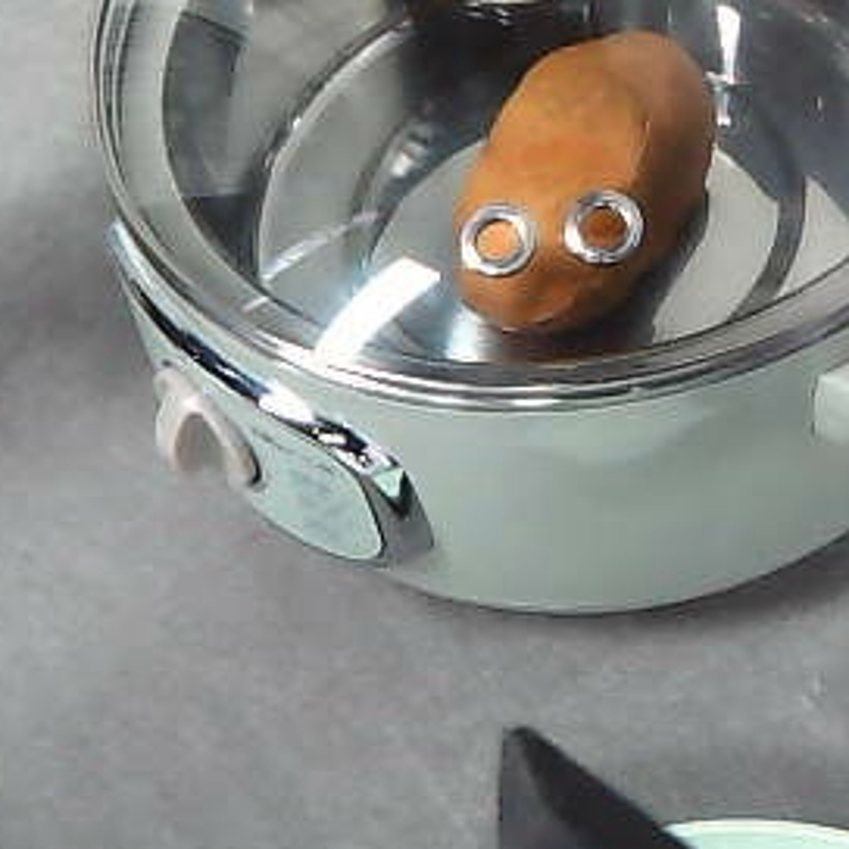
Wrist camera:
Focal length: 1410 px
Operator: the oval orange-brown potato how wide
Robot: 6.1 centimeters
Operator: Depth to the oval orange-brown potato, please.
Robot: The oval orange-brown potato sits about 36.6 centimeters away.
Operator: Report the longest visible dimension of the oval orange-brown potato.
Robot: I make the oval orange-brown potato about 9.0 centimeters.
